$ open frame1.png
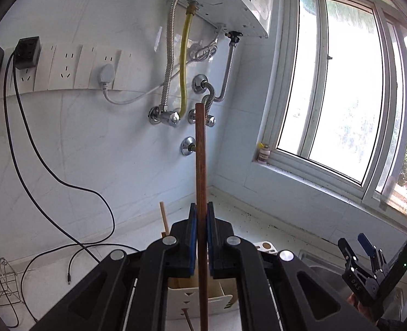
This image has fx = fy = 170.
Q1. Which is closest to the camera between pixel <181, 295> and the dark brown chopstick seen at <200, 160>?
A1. Going with the dark brown chopstick seen at <200, 160>.

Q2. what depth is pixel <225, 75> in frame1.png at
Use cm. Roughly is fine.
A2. Around 47 cm.

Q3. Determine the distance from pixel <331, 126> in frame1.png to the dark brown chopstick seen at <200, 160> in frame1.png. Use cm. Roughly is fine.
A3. approx 71 cm

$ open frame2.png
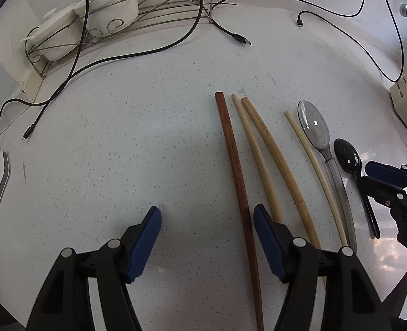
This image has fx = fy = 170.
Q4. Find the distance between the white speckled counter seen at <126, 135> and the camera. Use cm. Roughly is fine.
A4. It's roughly 14 cm from the lens.

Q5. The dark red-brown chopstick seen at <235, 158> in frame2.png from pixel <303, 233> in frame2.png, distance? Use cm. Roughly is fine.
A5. approx 9 cm

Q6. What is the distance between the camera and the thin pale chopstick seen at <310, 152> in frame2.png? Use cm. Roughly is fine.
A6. About 13 cm from the camera.

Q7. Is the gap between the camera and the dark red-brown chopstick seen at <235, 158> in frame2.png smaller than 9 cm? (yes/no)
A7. no

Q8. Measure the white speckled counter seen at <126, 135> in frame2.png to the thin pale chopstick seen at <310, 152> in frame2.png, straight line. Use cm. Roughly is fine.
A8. About 17 cm apart.

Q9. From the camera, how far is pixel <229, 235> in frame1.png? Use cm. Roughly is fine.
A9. It's roughly 8 cm from the lens.

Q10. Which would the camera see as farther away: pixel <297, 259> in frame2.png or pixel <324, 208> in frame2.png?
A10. Farther: pixel <324, 208> in frame2.png

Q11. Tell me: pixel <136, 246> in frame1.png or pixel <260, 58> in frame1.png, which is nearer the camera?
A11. I'd say pixel <136, 246> in frame1.png.

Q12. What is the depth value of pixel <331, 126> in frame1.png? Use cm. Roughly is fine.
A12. I'd say 54 cm.

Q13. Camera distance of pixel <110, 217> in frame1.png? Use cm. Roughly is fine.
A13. Pixel <110, 217> in frame1.png sits about 40 cm away.

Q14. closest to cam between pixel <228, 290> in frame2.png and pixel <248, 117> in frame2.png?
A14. Should be pixel <228, 290> in frame2.png.

